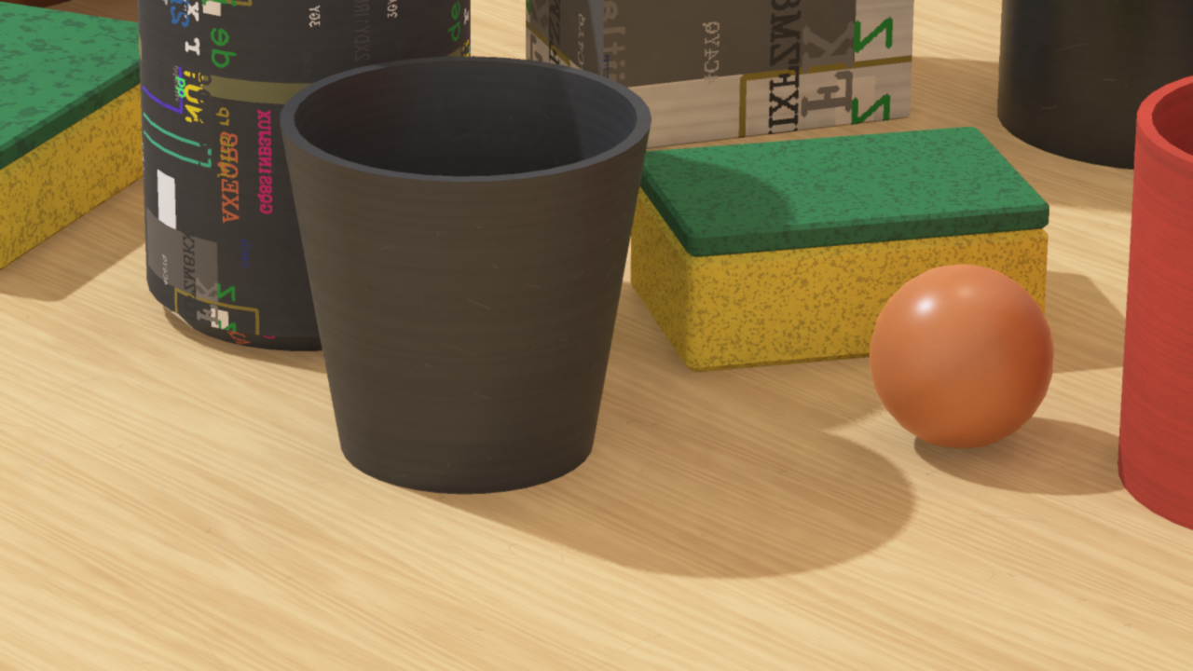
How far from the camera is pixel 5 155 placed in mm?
1074

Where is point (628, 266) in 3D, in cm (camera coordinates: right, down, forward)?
(0.8, -1.7, 109.1)

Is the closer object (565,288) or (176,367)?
(565,288)

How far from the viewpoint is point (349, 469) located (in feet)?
3.216

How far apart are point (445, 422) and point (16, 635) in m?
0.108

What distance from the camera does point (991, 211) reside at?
3.385 ft

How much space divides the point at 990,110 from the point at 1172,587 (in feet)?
0.947

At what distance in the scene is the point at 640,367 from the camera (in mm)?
1033

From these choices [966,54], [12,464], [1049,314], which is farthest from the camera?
[966,54]

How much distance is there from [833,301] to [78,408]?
0.171 meters

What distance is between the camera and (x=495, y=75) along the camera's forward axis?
0.999 metres

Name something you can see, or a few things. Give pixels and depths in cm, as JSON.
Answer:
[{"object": "sponge", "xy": [820, 239], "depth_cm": 102.3}]

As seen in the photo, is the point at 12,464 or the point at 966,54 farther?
the point at 966,54

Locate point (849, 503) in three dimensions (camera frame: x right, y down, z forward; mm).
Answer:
(53, 36, 966)

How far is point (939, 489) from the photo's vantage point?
0.973 m

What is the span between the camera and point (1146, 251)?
94.9 centimetres

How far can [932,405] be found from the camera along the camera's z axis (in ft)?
3.195

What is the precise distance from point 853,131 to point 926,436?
21.0 cm
